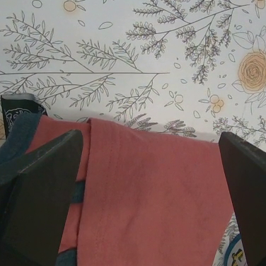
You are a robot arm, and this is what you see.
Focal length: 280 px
In the direction the fingers point, how far is the rust-brown folded cloth at pixel (151, 193) ahead of the jaws (meters)?

0.007 m.

